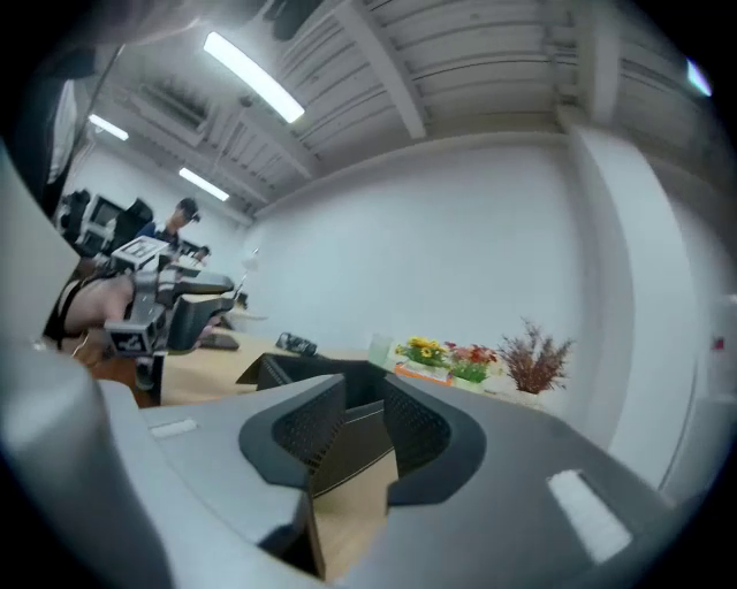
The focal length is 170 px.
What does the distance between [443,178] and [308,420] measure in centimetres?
160.5

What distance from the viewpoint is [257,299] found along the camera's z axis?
227.2 cm

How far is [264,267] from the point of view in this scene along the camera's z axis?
2407mm

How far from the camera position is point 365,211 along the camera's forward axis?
153.8 centimetres

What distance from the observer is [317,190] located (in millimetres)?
2188

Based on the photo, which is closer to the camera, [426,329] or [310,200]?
[426,329]

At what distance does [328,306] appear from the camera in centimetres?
147.2

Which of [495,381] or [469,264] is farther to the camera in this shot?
[469,264]

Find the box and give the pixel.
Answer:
(294, 371)

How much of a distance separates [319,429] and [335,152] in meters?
2.922

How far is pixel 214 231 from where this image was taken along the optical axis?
3240 mm

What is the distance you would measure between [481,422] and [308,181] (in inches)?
129.55

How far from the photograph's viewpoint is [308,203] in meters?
2.207

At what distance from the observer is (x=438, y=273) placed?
1042 mm

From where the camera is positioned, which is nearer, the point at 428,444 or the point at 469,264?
the point at 428,444

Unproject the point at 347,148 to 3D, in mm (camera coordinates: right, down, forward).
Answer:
(-294, -1976, 1968)

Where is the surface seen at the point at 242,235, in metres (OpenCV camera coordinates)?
(-3.163, -1.458, 3.684)

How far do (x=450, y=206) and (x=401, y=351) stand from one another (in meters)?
1.062
